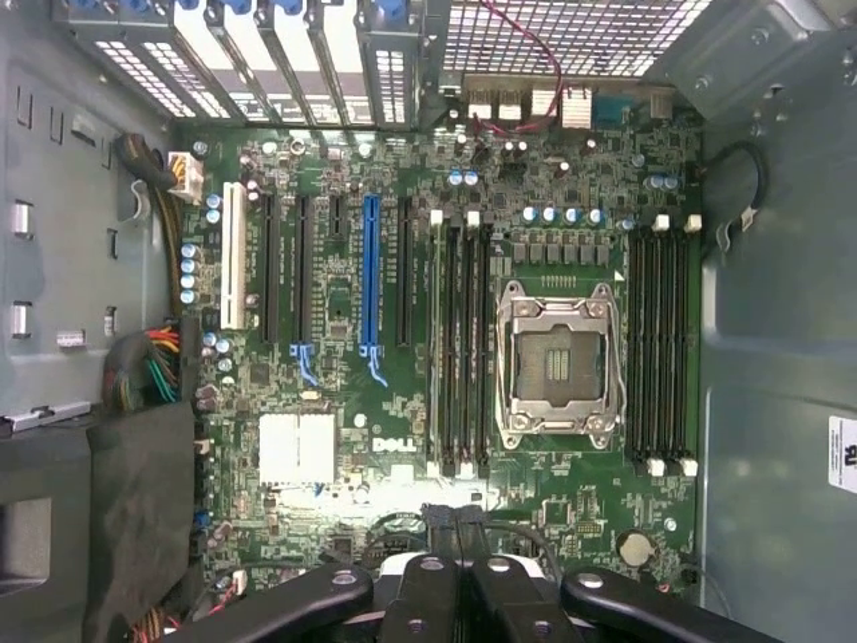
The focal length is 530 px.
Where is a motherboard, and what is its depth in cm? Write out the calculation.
Pixel: (450, 318)
Opposite edges: (204, 344), (697, 350)
Size in pixels = sqrt((697 - 204)^2 + (350 - 344)^2) = 493 px
Real size: about 30.9 cm
Depth = focal length * real size / size in pixels = 530 * 30.9 / 493 = 33.2 cm
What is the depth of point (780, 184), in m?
0.269
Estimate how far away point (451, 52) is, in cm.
27.5
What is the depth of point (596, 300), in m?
0.330
